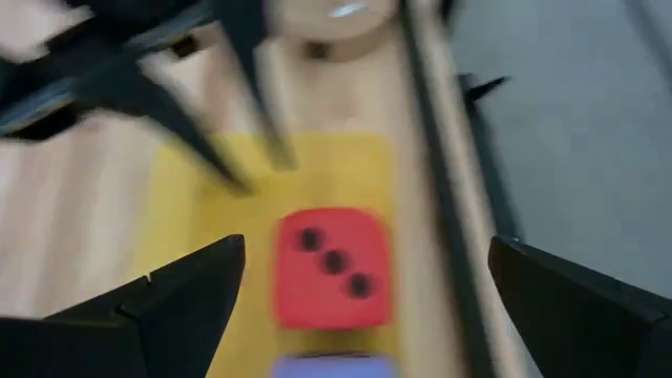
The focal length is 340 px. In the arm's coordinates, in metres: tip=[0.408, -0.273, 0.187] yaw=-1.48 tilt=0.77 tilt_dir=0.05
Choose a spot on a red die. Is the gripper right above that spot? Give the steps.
Red die: at (332, 267)
Where the gripper would land: (347, 291)
Gap right in the picture ≈ -0.010 m
Gap up in the picture ≈ 0.015 m
Picture right, in the arm's axes = (cos(yaw), sin(yaw)) = (cos(-1.48), sin(-1.48)) = (0.091, -0.996)
Picture up, in the arm's axes = (-sin(yaw), cos(yaw)) = (0.996, 0.091)
Move = gap right · picture right + gap up · picture up = -0.010 · (0.091, -0.996) + 0.015 · (0.996, 0.091) = (0.014, 0.011) m
Goal = tip + move = (0.408, -0.273) + (0.014, 0.011) = (0.422, -0.262) m
Length of the move = √(0.014² + 0.011²) = 0.018 m
Lined up (within 0.02 m)? 0.018 < 0.02, so yes
